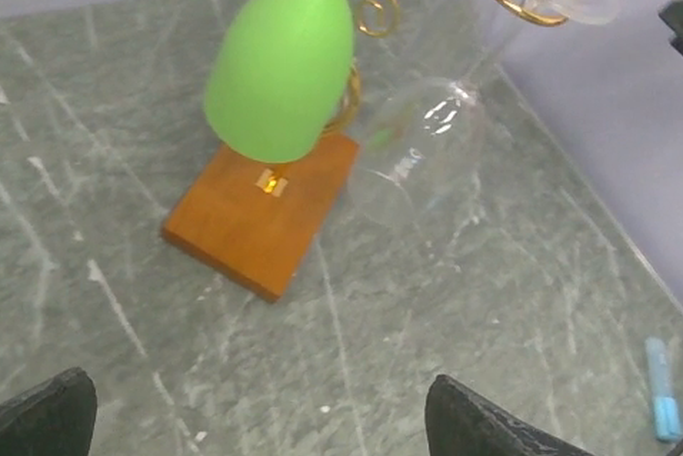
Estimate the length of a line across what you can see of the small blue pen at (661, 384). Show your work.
Physical size ≈ 11.6 cm
Edges: (655, 338), (670, 440)
Apparent size = √((670 - 655)² + (440 - 338)²) = 103 px
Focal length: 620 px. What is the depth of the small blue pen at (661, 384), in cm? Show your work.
Depth = focal length · physical size / apparent size = 620 · 11.6 / 103 = 69.8 cm
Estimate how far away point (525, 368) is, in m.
0.626
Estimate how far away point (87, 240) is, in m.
0.529
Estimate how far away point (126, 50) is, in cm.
62.7
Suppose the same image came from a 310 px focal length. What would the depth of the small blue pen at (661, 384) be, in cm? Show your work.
Depth = focal length · physical size / apparent size = 310 · 11.6 / 103 = 34.9 cm
